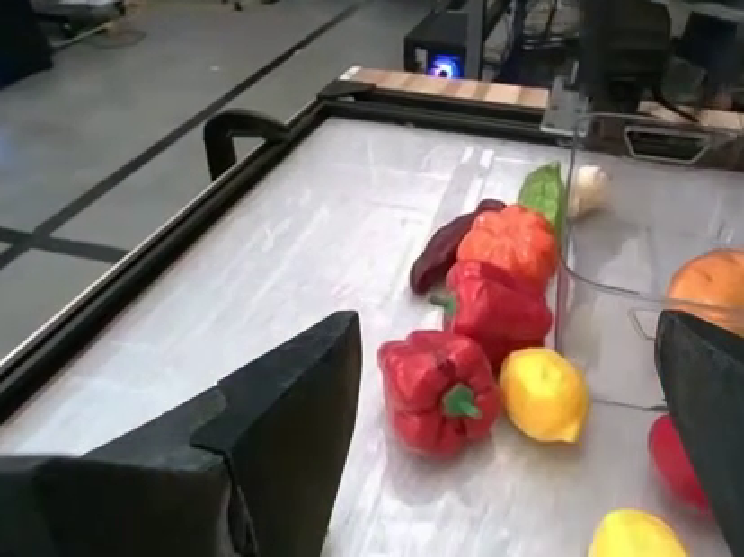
(1) Not the length, the width: how wide is the yellow lemon seen at (543, 383)? Tell me briefly.
Solution: About 5.1 cm, judging by the image.
(2) What gripper opening do I need for the red pepper seen at (442, 396)? Tell me briefly.
Solution: Probably around 6.5 cm.
